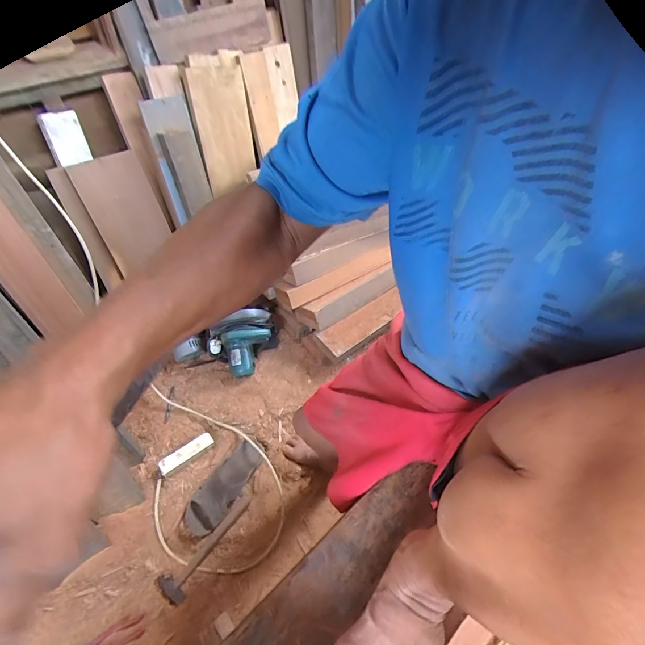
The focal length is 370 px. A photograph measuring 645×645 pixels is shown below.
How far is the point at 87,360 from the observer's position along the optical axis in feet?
0.553

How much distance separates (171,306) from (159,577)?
1060 mm

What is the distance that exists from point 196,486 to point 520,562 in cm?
111.3

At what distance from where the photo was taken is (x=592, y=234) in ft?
0.665

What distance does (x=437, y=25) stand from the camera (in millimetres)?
199

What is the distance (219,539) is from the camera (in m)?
1.010

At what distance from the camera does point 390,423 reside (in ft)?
1.594

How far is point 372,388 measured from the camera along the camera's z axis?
1.846 ft

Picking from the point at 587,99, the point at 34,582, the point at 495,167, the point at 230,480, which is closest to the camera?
the point at 34,582

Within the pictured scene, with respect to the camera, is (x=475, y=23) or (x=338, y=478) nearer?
(x=475, y=23)

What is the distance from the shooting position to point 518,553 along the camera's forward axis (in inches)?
6.59

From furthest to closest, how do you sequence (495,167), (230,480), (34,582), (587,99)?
(230,480), (495,167), (587,99), (34,582)

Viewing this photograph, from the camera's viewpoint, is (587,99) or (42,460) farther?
(587,99)

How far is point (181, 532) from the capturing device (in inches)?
40.37

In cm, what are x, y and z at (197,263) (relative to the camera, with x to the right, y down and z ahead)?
(-8.1, -3.8, 24.0)

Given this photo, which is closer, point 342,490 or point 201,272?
point 201,272

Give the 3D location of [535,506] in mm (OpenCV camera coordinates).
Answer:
(94, 81, 163)

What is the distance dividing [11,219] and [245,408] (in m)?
0.800

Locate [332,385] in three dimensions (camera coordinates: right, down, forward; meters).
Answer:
(0.018, 0.117, 0.684)

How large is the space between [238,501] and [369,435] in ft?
2.341

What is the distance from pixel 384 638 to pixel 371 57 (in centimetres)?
48.7

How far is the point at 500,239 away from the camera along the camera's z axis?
254 mm

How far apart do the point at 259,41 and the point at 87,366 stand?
179.2cm
